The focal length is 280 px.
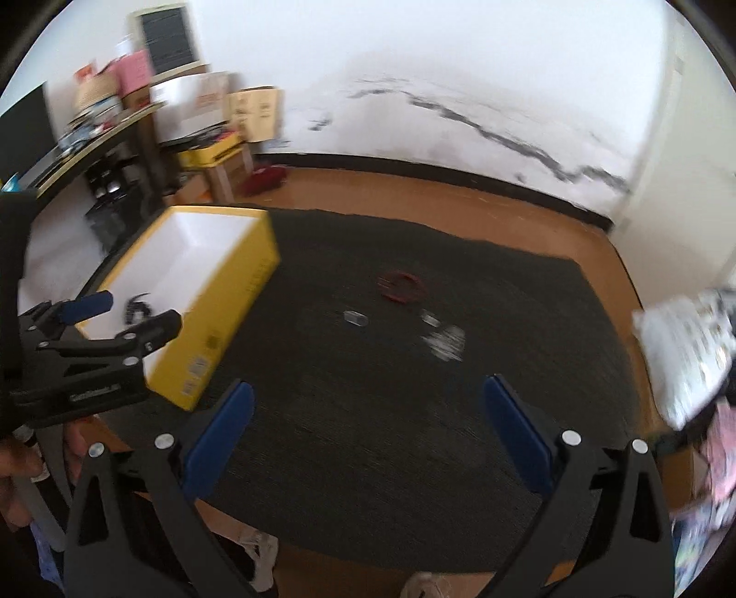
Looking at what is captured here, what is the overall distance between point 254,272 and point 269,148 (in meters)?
1.612

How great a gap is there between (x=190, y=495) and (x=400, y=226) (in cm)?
55.4

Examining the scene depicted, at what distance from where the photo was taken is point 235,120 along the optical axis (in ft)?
4.288

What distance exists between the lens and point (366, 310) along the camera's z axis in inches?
16.72

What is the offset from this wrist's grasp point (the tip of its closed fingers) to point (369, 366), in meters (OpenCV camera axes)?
(-0.002, 0.049, 0.238)

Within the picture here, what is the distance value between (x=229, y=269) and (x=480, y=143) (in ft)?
4.927

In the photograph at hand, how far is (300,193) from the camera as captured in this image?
1470mm

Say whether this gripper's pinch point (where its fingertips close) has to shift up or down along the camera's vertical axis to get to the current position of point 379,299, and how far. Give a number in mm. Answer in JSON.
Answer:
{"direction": "up", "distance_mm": 40}

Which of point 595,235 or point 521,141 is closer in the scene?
point 521,141

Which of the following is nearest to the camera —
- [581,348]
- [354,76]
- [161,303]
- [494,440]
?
[494,440]

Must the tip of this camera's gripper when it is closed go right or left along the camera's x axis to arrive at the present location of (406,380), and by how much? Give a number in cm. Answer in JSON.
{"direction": "right", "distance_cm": 4.7}

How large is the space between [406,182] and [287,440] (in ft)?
5.063

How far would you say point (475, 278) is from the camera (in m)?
0.468

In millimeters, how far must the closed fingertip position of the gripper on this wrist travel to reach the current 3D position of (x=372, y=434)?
219

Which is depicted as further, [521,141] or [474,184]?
[474,184]

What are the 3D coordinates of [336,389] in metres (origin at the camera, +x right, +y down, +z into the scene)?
(-0.043, 0.111, 0.347)

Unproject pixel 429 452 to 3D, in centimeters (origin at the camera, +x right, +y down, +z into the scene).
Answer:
(7.2, 17.9, 29.6)

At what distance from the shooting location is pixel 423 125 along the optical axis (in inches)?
51.70

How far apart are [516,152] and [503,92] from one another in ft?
1.189

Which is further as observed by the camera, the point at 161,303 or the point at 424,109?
the point at 424,109

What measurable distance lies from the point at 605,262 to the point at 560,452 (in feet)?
5.768

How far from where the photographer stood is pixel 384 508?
25.4cm

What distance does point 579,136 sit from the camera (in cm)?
104.1

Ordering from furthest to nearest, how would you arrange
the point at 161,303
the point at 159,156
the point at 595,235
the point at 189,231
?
the point at 595,235, the point at 159,156, the point at 189,231, the point at 161,303

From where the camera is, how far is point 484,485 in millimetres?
265

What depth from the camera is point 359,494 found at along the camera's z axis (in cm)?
26.5

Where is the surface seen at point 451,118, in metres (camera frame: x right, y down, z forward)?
(0.441, -0.988, 1.242)
